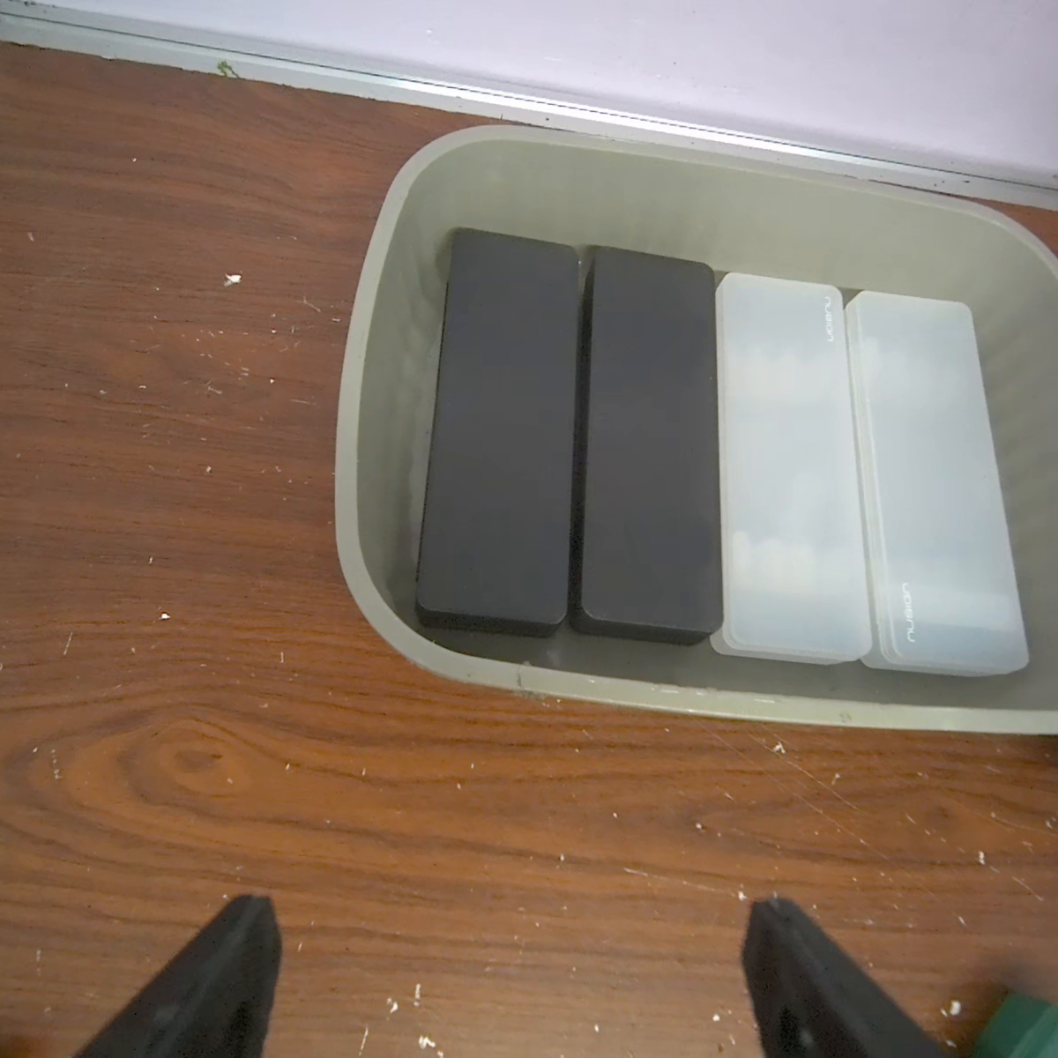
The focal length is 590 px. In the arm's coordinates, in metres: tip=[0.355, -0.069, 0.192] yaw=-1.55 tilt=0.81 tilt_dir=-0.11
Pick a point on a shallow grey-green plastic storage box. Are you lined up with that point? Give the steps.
Shallow grey-green plastic storage box: at (590, 192)
Going straight down, the gripper lands at: (457, 819)
Offset right in the image ≈ 0.061 m
Offset up in the image ≈ 0.287 m
Image right, in the arm's axes = (cos(yaw), sin(yaw)) = (cos(-1.55), sin(-1.55)) = (0.021, -1.000)
Image up, in the arm's axes = (-sin(yaw), cos(yaw)) = (1.000, 0.021)
Move = offset right · image right + offset up · image up = 0.061 · (0.021, -1.000) + 0.287 · (1.000, 0.021) = (0.288, -0.055) m
Goal = tip + move = (0.355, -0.069) + (0.288, -0.055) = (0.643, -0.124) m
Length of the move = √(0.288² + (-0.055)²) = 0.293 m
Lined up (within 0.02 m)? 0.293 ≥ 0.02, so no
